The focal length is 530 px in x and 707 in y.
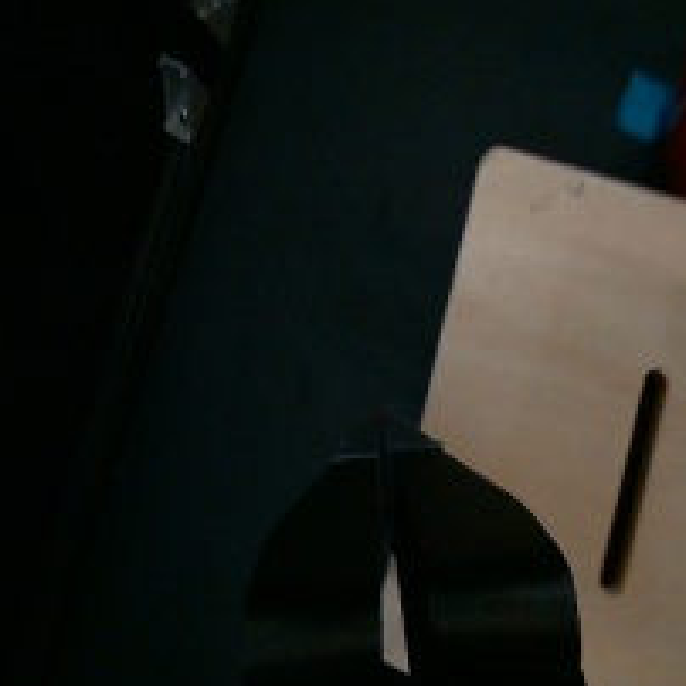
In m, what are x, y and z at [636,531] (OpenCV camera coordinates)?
(0.104, 0.050, 0.183)

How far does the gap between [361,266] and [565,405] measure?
0.580 ft

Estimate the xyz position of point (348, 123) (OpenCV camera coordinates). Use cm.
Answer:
(0.4, -10.9, 35.4)

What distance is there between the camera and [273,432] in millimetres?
351

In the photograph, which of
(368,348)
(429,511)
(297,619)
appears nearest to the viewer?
(297,619)

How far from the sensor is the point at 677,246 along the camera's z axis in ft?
0.615

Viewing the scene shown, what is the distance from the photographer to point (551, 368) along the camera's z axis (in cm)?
19.4

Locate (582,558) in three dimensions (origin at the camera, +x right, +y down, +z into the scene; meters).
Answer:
(0.086, 0.058, 0.186)

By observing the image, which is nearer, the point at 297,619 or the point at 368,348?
the point at 297,619

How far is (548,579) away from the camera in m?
0.072

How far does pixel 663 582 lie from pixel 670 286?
7.9 centimetres

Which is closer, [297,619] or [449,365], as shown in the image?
[297,619]

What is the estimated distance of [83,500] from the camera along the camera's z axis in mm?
378

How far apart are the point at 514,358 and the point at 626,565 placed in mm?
67

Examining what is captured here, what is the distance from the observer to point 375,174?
34.7cm

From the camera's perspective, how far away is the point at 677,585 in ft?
0.585

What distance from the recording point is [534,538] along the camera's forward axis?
0.079 metres

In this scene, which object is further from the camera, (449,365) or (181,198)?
(181,198)

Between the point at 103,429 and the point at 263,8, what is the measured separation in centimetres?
25.0

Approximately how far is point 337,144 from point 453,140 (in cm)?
7.6

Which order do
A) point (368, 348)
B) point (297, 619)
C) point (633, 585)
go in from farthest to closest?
point (368, 348), point (633, 585), point (297, 619)

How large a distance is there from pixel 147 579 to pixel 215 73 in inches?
10.52

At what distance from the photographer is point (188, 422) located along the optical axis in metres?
0.369
